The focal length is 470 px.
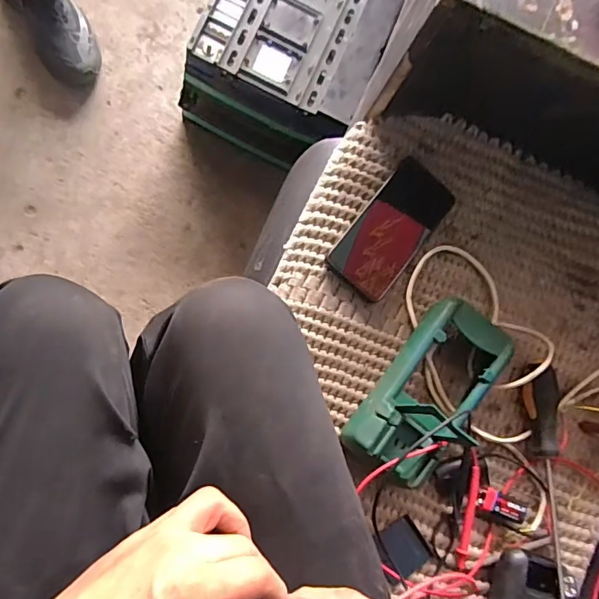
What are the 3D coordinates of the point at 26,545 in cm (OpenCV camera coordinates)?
(-18.2, 16.4, 26.6)

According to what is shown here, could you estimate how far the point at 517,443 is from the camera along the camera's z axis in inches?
23.06

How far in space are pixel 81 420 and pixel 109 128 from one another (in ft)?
2.48

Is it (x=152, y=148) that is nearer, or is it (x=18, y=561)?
(x=18, y=561)

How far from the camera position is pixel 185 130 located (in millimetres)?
958

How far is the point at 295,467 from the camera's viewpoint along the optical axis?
12.95 inches

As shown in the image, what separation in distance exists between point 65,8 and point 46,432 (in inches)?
34.12

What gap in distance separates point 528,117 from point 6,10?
0.92 metres

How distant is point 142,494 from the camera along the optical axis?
0.33 m

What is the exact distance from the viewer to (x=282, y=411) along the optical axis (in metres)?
0.34

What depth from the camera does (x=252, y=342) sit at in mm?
357

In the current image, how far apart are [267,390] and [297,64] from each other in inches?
26.20

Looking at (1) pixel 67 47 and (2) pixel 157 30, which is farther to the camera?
(2) pixel 157 30

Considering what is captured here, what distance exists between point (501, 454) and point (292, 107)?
60.5 centimetres

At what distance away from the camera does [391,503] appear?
0.53 meters

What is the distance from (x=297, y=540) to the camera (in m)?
0.31

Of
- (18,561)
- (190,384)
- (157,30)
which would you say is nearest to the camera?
(18,561)

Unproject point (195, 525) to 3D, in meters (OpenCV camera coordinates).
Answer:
(-0.063, 0.138, 0.262)

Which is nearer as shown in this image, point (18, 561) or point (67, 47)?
point (18, 561)

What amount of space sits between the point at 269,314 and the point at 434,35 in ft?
1.05

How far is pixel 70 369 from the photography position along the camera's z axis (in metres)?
0.31

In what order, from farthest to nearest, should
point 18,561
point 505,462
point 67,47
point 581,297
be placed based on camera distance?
point 67,47 → point 581,297 → point 505,462 → point 18,561

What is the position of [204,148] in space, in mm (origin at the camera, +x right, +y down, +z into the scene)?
(-198, -292, 978)
